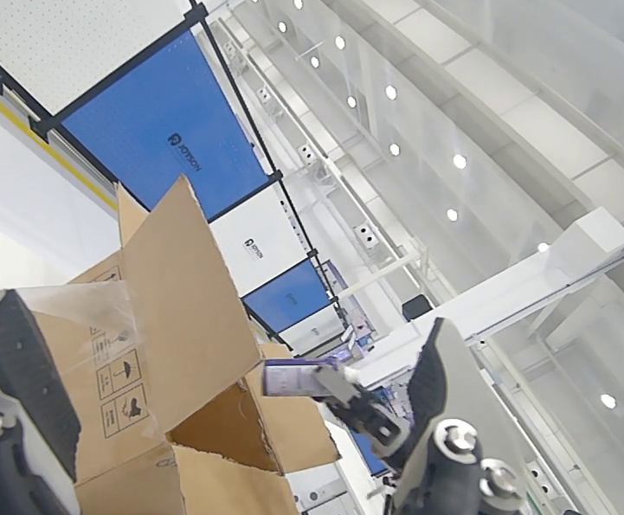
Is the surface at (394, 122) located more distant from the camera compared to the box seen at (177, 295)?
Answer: yes
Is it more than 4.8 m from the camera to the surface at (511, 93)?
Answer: yes
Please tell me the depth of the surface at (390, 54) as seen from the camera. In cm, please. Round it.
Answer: about 1056 cm
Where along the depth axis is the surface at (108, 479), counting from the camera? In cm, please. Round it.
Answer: about 31 cm
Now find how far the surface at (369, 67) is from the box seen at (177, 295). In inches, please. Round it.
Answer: about 452 in
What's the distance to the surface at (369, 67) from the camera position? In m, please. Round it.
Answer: about 10.78 m
